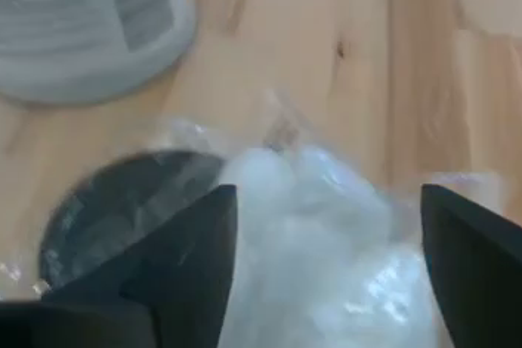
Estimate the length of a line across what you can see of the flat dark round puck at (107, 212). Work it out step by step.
Physical size ≈ 6.6 cm
Endpoints: (39, 257), (199, 153)
Apparent size = √((199 - 39)² + (257 - 153)²) = 191 px
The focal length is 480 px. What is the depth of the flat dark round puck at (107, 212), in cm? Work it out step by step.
Depth = focal length · physical size / apparent size = 480 · 6.6 / 191 = 16.6 cm
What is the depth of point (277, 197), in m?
0.17
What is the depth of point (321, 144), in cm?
19.9
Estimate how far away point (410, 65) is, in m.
0.23
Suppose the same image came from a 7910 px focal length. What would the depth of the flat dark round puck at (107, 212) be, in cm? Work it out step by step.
Depth = focal length · physical size / apparent size = 7910 · 6.6 / 191 = 273.3 cm
